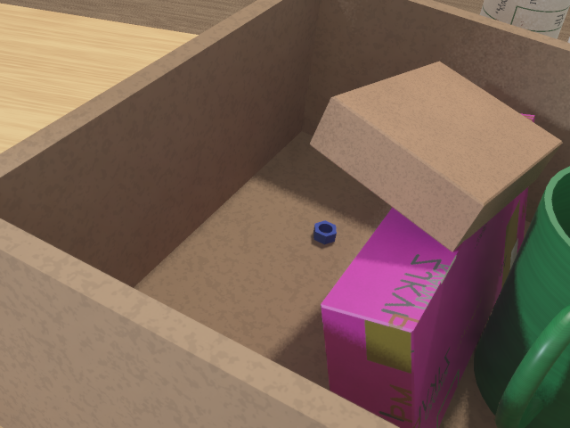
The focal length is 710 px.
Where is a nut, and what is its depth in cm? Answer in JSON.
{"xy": [328, 233], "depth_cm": 42.1}
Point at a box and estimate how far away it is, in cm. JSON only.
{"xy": [415, 314], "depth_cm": 26.2}
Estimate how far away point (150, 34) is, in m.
0.61
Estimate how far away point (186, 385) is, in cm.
21.6
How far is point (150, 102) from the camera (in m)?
0.32
